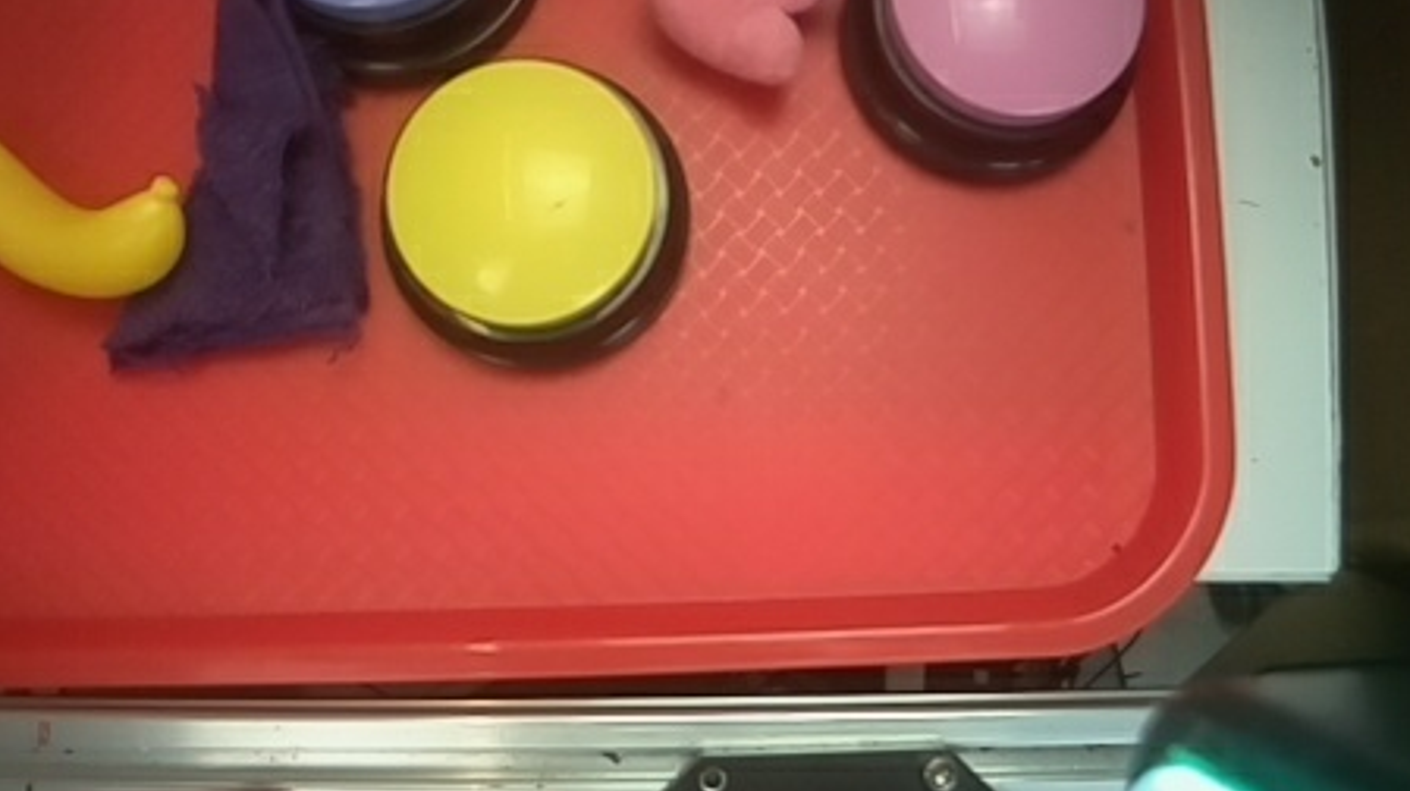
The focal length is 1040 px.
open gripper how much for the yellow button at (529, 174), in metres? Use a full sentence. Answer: Edge to edge, the yellow button at (529, 174) spans 0.074 metres.
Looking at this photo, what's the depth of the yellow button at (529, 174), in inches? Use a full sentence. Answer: The yellow button at (529, 174) is at a depth of 10.6 inches.
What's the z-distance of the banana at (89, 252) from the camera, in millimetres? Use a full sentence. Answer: Seen from the camera, the banana at (89, 252) lies at a depth of 271 millimetres.
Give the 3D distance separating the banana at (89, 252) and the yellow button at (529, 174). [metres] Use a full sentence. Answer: Going straight from the banana at (89, 252) to the yellow button at (529, 174) covers 0.122 metres.
